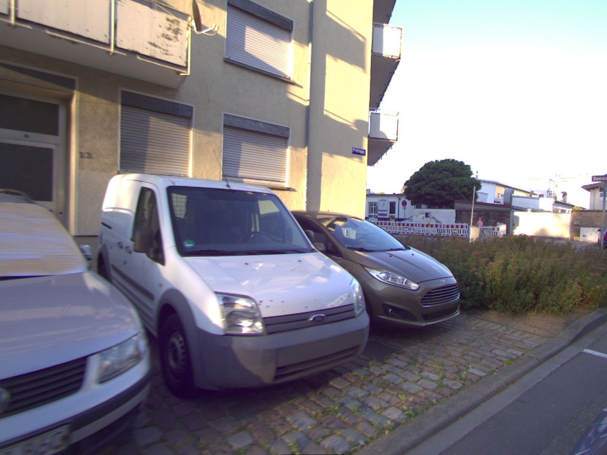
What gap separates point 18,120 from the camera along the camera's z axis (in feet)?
23.3

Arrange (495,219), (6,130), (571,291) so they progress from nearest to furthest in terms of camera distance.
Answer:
1. (571,291)
2. (6,130)
3. (495,219)

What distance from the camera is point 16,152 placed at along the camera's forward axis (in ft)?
23.5

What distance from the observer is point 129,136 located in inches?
310

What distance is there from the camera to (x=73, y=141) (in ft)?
23.9

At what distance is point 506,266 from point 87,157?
7.90 meters

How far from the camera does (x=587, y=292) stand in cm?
648

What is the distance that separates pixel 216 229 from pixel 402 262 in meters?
2.39

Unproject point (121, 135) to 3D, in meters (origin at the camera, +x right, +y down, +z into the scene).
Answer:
(-3.70, -1.81, 7.77)

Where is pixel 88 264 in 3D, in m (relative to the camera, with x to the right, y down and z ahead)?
(-1.85, 0.30, 3.30)

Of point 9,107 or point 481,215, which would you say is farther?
point 481,215

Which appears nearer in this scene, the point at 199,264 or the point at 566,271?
the point at 199,264

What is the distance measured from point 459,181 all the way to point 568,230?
375 inches

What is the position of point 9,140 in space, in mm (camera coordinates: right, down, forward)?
(-5389, -1540, 7055)

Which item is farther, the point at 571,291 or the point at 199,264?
the point at 571,291

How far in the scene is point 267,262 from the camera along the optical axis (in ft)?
11.0

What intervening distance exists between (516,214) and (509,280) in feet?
93.4

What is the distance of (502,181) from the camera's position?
51633 mm

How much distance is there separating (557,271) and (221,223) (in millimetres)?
5458

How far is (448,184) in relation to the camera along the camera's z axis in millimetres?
35577

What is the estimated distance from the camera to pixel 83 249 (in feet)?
9.95

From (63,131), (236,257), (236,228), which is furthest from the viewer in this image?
(63,131)

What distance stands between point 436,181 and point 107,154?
32.3 metres
